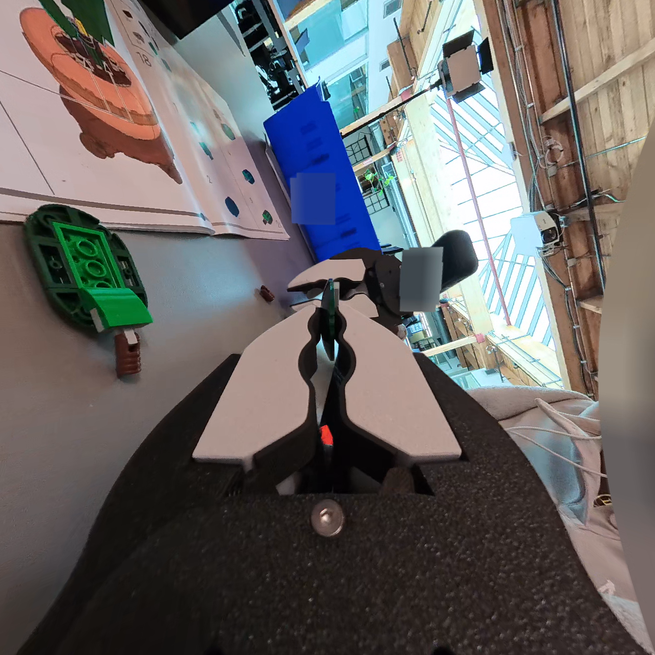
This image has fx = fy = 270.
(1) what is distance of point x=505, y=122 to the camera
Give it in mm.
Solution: 3416 millimeters.
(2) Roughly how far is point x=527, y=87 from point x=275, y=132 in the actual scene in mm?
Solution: 4451 millimeters.
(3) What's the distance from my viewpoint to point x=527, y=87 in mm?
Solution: 3207 millimeters.
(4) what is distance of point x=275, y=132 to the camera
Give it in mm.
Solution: 422 millimeters.
